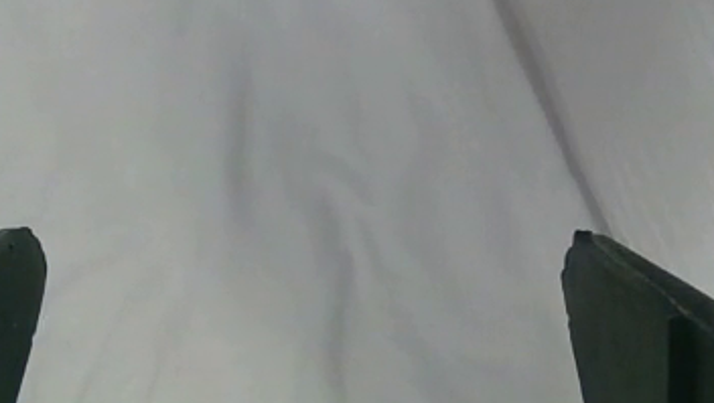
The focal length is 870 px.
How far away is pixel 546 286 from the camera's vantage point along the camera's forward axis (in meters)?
0.265

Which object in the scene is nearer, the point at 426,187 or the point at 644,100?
the point at 644,100

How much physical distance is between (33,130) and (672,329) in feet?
0.882

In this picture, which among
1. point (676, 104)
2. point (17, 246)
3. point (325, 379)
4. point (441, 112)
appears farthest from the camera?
point (325, 379)

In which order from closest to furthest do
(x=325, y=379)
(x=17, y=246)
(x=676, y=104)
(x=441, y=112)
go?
(x=17, y=246)
(x=676, y=104)
(x=441, y=112)
(x=325, y=379)

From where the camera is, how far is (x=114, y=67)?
30.2 centimetres

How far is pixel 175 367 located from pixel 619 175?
0.165 m

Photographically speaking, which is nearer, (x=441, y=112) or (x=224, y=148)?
(x=441, y=112)

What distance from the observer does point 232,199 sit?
0.964 ft

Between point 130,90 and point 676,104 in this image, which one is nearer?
point 676,104

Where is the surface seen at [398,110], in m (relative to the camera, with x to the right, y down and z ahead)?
(0.013, -0.029, 0.272)

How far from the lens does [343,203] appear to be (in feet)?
0.924

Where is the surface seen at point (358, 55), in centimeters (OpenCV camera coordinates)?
(0.0, -4.6, 27.3)

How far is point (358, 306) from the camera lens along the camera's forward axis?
284mm

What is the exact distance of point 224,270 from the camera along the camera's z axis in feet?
0.979

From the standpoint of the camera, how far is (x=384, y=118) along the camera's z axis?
274 mm

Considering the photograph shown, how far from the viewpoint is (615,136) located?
0.253 m

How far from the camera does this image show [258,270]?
29.4cm

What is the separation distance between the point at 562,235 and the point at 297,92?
3.73 inches

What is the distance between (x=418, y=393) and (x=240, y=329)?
6.4 centimetres

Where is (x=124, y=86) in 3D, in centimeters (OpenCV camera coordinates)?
(-8.2, -4.1, 30.2)

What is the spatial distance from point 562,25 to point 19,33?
0.639 ft

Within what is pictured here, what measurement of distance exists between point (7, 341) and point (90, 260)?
7.35 inches
